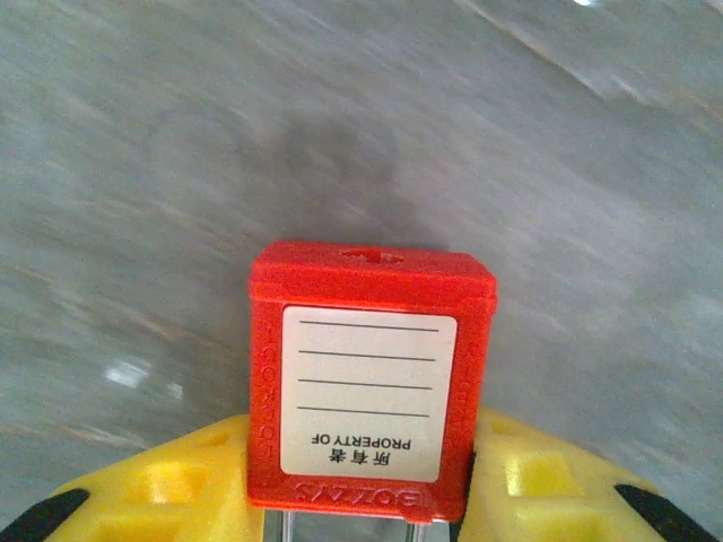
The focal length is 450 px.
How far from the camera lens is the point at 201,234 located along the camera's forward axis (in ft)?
0.281

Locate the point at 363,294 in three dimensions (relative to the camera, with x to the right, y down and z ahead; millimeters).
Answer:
(1, 3, 70)

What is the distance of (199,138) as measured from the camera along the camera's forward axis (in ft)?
0.269

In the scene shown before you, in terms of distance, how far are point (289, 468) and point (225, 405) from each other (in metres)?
0.025

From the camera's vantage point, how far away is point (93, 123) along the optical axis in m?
0.080

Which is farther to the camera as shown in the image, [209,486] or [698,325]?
[698,325]

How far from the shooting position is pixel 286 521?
0.096m

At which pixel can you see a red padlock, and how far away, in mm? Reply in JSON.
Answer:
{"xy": [371, 378], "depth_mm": 72}

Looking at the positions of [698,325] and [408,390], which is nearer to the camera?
[408,390]

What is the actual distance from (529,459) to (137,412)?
77mm

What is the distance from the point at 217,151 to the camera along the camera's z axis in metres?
0.083

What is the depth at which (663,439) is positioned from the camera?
10.5cm

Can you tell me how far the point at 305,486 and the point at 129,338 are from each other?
46 millimetres

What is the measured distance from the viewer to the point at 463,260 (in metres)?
0.080

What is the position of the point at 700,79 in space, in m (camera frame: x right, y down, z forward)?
(0.069, -0.038, 0.088)

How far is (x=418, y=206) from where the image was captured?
8.8 cm

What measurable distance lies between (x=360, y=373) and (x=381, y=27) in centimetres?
6.2
